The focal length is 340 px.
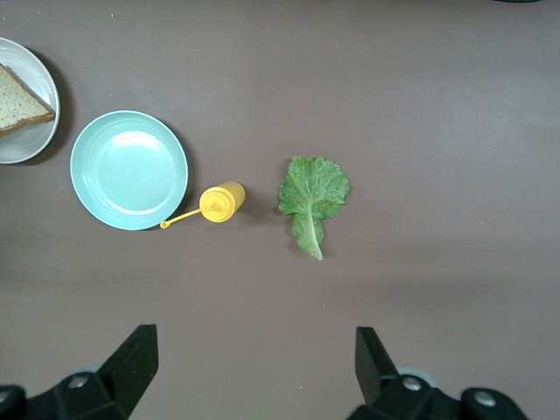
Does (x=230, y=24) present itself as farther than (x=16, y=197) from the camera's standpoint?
No

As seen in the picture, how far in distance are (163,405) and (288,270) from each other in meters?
0.368

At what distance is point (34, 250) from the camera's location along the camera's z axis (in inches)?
24.13

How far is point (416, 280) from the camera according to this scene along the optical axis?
0.604 m

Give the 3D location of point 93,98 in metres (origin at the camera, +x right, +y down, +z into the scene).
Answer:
(-0.321, -0.192, 0.570)

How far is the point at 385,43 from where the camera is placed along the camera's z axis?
545 millimetres

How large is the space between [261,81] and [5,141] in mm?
443

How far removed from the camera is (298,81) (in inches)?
21.95

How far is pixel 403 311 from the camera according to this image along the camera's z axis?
0.613 m

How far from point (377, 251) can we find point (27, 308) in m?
0.657

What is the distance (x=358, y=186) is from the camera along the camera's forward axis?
582 mm

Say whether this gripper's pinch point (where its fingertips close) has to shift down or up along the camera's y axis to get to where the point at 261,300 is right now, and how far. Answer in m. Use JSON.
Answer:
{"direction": "down", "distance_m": 0.102}

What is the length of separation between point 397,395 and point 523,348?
691 millimetres

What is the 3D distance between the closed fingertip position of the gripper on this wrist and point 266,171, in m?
0.438

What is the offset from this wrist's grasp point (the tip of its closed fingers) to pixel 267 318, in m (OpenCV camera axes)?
(-0.017, 0.136, 0.458)

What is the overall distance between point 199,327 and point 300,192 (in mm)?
314

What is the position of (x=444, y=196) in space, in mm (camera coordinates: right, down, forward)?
(278, -26, 580)

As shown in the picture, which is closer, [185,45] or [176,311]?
[185,45]

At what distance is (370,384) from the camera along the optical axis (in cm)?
12.3

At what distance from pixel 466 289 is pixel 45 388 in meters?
0.821

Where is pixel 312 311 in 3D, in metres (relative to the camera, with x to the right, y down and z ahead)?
(0.056, 0.182, 0.617)

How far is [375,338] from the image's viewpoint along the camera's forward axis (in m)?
0.135

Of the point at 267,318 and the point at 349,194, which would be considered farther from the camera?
the point at 267,318

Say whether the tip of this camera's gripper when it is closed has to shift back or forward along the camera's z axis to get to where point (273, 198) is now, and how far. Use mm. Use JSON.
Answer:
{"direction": "forward", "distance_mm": 424}

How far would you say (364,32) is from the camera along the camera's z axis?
0.543 m
